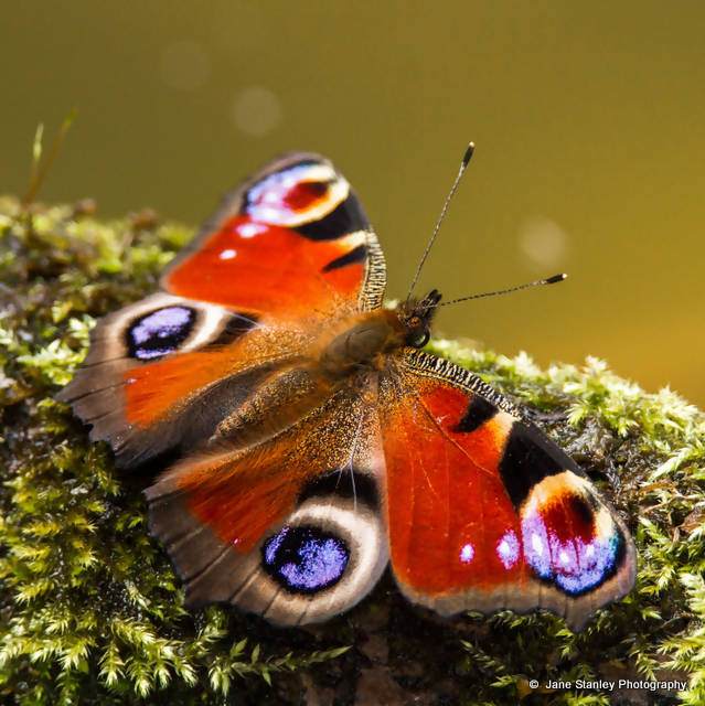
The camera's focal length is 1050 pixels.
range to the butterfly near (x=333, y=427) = 100 millimetres
